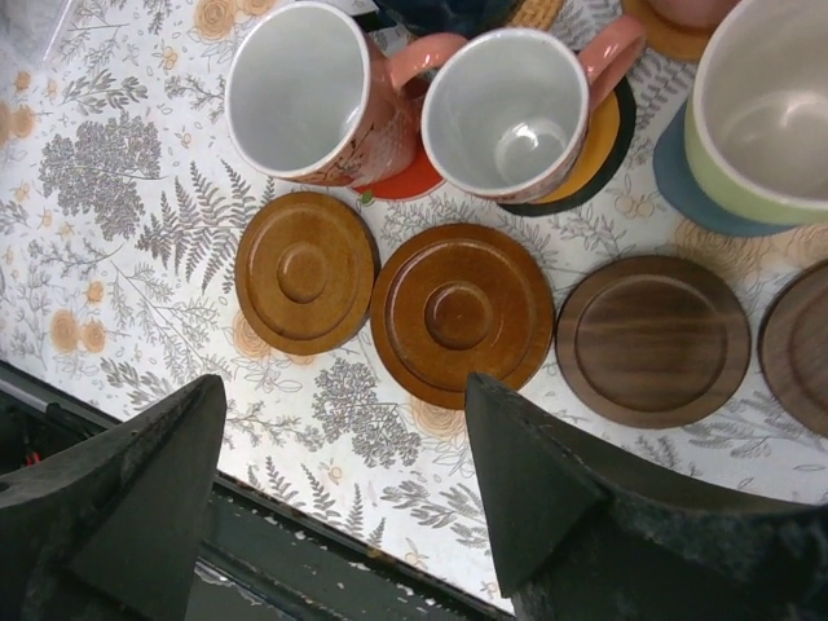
Input: To guide a person at the camera from the pink mug @ (320,110) to the pale green mug @ (788,102), do I say go right or left?
Output: right
Input: In this frame rotated by 180 degrees, is the pale green mug @ (788,102) to the right or left of the pink mug @ (320,110)?
Output: left
Input: Does dragging the black-rimmed orange coaster @ (610,132) leftward take it away from the middle of the image?
Output: no
